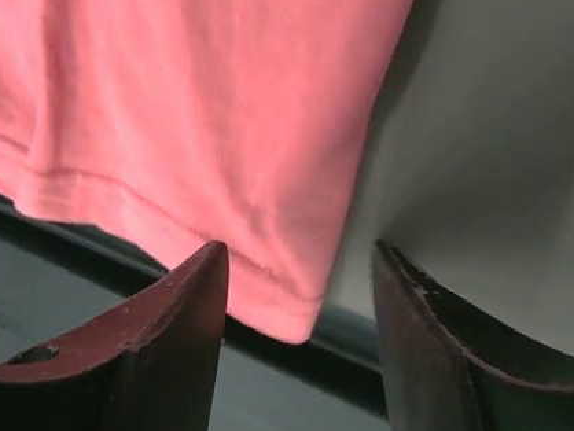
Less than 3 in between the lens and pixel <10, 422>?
yep
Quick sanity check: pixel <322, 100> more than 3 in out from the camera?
yep
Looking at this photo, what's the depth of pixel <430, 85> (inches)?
That's 4.7 in.
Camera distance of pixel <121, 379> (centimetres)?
I'd estimate 6.8 cm.
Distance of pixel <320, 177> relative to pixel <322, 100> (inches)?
About 0.9 in, straight-line.
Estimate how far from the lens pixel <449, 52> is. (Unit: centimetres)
11.3 cm from the camera.
